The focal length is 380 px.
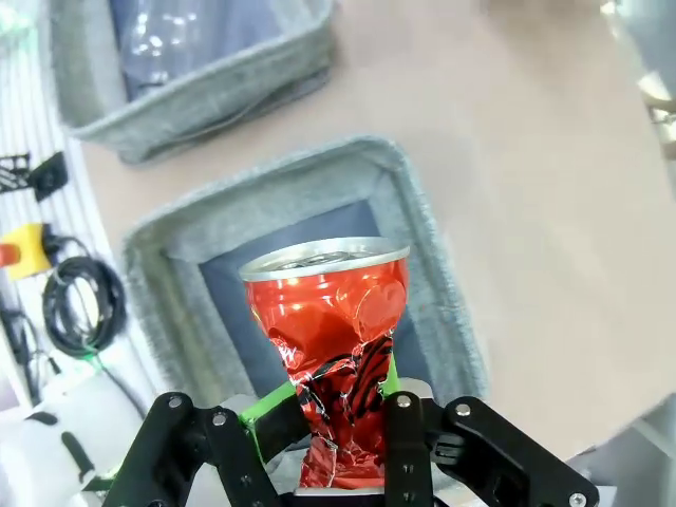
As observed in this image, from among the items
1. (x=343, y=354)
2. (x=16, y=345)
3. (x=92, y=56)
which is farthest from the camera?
(x=16, y=345)

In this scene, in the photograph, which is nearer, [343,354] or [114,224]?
[343,354]

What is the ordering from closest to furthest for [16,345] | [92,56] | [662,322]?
1. [92,56]
2. [662,322]
3. [16,345]

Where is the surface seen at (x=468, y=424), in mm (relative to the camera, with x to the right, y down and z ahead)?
(37, 47, 99)

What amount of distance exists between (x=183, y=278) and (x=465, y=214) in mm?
258

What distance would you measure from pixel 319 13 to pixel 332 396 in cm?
24.1

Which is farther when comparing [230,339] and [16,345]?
[16,345]

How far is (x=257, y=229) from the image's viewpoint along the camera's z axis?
0.324 metres

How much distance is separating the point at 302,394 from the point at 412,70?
0.307m

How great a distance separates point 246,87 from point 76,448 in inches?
17.25

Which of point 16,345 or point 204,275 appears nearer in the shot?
point 204,275

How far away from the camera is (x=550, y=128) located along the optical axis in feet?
1.045

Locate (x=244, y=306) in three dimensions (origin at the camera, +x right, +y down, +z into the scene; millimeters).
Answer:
(-83, 41, 333)

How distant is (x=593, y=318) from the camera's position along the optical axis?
333mm

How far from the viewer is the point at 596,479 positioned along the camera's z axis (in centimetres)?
117.9

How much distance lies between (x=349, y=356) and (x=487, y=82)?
31.5cm

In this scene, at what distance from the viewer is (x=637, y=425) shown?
1.146 m

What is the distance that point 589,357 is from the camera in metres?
0.337

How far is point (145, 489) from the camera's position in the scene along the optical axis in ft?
0.235

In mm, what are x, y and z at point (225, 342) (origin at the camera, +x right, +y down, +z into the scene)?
(-103, 75, 335)

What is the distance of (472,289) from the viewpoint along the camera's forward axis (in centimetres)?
33.4

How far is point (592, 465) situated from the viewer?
117.6 centimetres

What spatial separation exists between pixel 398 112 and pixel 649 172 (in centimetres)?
29.3
